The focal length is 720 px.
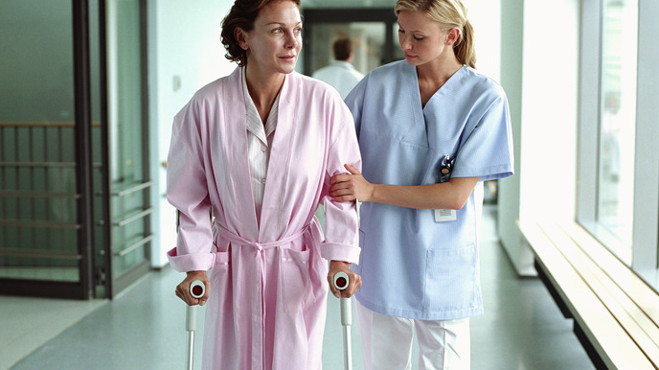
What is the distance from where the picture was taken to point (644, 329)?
8.66ft

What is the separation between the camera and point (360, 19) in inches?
305

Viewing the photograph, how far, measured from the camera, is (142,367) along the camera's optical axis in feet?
10.3

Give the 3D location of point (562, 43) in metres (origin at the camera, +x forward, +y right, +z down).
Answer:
(4.73, 1.54, -0.93)

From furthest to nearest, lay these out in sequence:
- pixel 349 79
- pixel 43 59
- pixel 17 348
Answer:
pixel 349 79
pixel 43 59
pixel 17 348

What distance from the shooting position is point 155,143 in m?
4.82

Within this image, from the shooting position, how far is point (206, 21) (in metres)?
5.32

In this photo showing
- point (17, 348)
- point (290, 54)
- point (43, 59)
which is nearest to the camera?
point (290, 54)

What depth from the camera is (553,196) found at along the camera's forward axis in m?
4.86

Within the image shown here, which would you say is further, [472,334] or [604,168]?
[604,168]

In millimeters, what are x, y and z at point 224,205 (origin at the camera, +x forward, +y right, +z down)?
(1818, -267, 52)

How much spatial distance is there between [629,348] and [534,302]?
1817 mm

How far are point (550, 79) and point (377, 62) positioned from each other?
3296mm

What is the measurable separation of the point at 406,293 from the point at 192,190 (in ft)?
2.21

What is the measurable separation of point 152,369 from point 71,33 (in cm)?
218

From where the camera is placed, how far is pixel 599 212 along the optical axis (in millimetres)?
4772

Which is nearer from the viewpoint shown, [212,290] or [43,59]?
[212,290]

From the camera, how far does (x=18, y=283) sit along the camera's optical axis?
4.36m

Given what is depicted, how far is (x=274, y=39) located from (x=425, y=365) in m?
1.01

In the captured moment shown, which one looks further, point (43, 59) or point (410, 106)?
point (43, 59)

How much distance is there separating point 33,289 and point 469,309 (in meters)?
3.20

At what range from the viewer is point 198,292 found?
1782 millimetres

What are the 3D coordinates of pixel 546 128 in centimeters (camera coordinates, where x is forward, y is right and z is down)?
(478, 145, -37)
